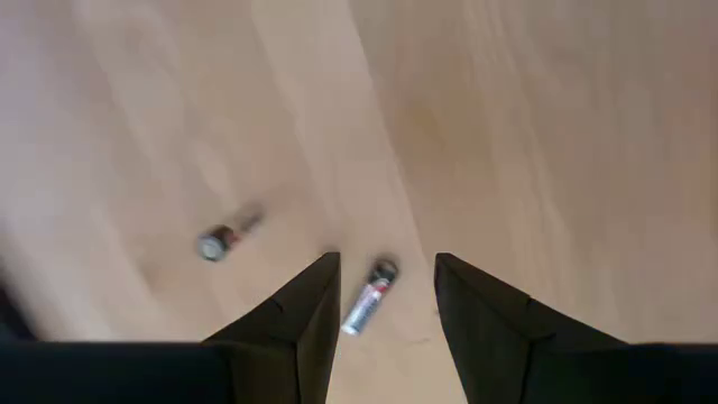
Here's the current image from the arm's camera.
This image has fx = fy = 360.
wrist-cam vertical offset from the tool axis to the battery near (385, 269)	down 5.0 centimeters
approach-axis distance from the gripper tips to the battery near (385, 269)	8.7 centimeters
